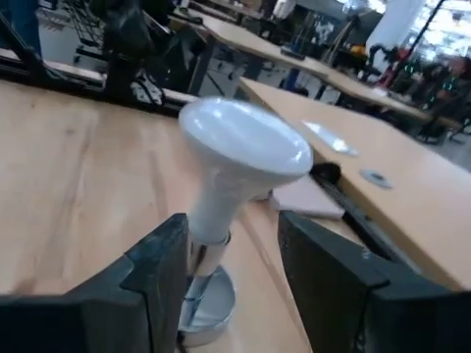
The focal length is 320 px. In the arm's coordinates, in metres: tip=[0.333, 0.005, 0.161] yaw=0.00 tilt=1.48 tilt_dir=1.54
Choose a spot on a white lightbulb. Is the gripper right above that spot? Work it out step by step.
White lightbulb: pixel (252, 152)
Spot straight below the gripper: below the image
Gap right in the image ~ 0.020 m
Gap up in the image ~ 0.084 m
Image right, in the arm's axes = (cos(yaw), sin(yaw)) = (cos(0.00), sin(0.00)) = (1.000, 0.000)
Image up, in the arm's axes = (-sin(yaw), cos(yaw)) = (0.000, 1.000)
Move = gap right * image right + gap up * image up = 0.020 * (1.000, 0.000) + 0.084 * (0.000, 1.000) = (0.020, 0.084) m
Target = tip + move = (0.333, 0.005) + (0.020, 0.084) = (0.353, 0.089) m
Distance to move = sqrt(0.020**2 + 0.084**2) = 0.086 m
Lined up (within 0.02 m)? 0.086 >= 0.02, so no
